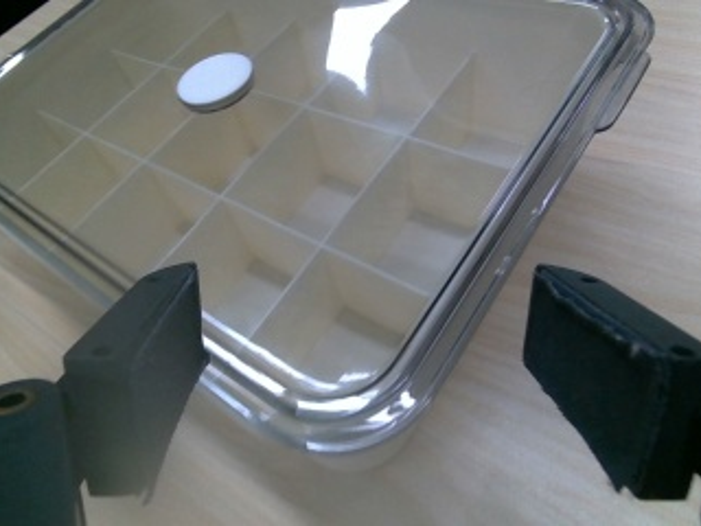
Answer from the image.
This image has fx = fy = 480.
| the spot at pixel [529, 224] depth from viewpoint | 0.15 m. |
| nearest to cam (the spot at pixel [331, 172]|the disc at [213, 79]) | The disc at [213, 79]. |
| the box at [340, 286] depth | 0.20 m. |
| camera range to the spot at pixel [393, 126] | 0.27 m. |
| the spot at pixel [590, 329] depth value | 0.08 m. |
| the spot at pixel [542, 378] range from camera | 0.10 m. |
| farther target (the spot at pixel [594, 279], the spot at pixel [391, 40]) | The spot at pixel [391, 40]. |
